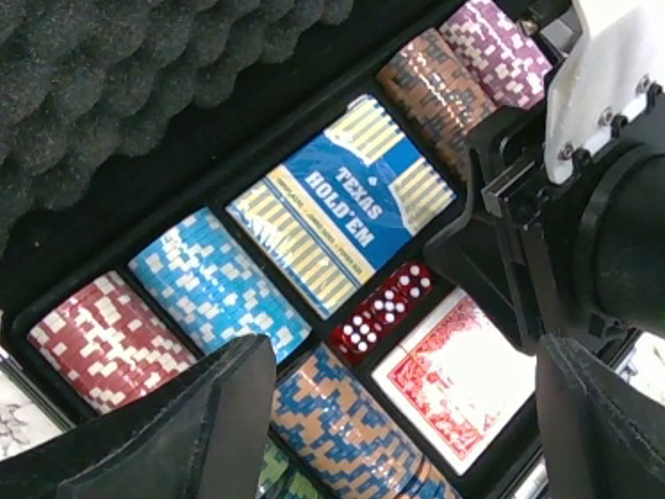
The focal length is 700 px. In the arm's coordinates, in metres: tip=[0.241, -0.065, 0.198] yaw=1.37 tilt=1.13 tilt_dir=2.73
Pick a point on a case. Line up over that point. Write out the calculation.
Case: pixel (218, 150)
Going straight down, the gripper lands at: (271, 381)
Error right in the image ≈ -0.026 m
Error up in the image ≈ 0.095 m
Image right, in the arm's axes = (cos(yaw), sin(yaw)) = (cos(1.37), sin(1.37)) = (0.199, 0.980)
Image up, in the arm's axes = (-sin(yaw), cos(yaw)) = (-0.980, 0.199)
Move = error right × image right + error up × image up = -0.026 × (0.199, 0.980) + 0.095 × (-0.980, 0.199) = (-0.098, -0.007) m
New position = tip + move = (0.241, -0.065) + (-0.098, -0.007) = (0.143, -0.072) m
Length of the move = √((-0.098)² + (-0.007)²) = 0.098 m
Already lined up (within 0.02 m)? 0.098 ≥ 0.02, so no
